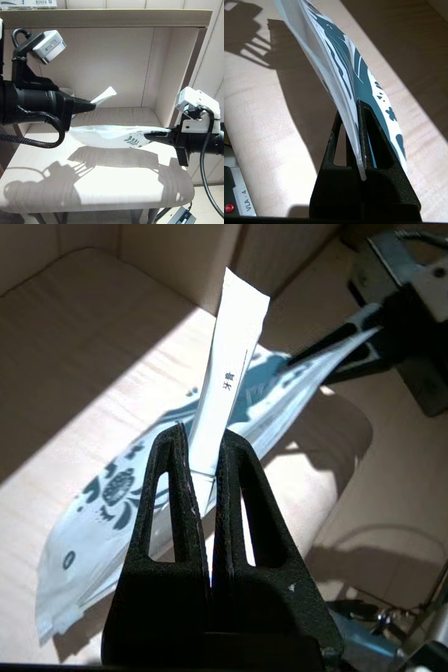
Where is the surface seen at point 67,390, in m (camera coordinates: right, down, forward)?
(-0.132, -0.049, 0.329)

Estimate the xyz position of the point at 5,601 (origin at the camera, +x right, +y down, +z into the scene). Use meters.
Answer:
(-0.141, 0.100, 0.243)

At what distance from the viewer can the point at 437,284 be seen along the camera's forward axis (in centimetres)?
23.0

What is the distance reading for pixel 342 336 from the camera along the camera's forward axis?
260 mm

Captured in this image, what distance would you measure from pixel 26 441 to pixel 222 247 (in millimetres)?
231

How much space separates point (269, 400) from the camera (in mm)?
226

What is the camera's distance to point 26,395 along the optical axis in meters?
0.32

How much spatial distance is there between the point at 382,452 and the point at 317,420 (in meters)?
1.04

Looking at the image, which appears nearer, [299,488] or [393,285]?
[393,285]

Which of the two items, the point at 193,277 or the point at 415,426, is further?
the point at 415,426

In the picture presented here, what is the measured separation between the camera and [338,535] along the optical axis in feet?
3.87

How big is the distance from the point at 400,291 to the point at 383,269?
2.0cm

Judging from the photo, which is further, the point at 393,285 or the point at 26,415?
the point at 26,415

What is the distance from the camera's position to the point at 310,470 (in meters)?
0.35

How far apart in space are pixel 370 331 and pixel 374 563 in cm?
104.2

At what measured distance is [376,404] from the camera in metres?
1.42

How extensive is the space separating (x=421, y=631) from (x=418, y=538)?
31.54 inches

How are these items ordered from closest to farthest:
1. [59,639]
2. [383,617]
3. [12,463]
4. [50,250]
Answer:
1. [59,639]
2. [12,463]
3. [50,250]
4. [383,617]

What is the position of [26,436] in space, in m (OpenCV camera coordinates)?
(-0.155, -0.009, 0.300)

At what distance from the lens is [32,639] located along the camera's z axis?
23.6 centimetres

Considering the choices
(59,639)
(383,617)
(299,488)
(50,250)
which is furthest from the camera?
(383,617)

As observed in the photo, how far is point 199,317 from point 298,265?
139.3 centimetres

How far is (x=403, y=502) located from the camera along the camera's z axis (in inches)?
50.27
